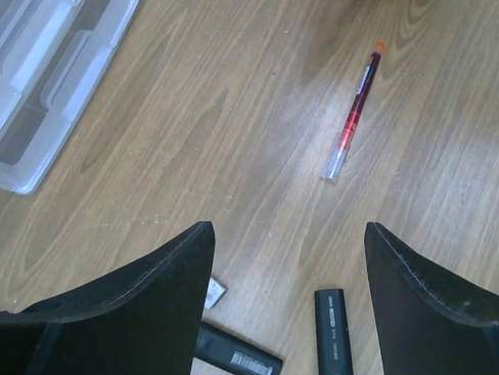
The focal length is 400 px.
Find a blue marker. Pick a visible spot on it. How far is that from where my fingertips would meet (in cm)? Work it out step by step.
Where the fingertips would meet: pixel (288, 231), depth ≈ 14.9 cm
Blue marker: pixel (333, 340), depth ≈ 31.4 cm
Ahead = object depth − fingertip depth = 31.4 − 14.9 = 16.5 cm
Right of the fingertips ≈ 2.9 cm
Down from the fingertips ≈ 10.6 cm
Total distance = √(ahead² + right² + down²) = √(16.5² + 2.9² + 10.6²) = 19.8 cm
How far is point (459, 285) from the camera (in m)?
0.088
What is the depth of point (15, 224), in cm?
35.4
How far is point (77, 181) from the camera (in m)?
0.362
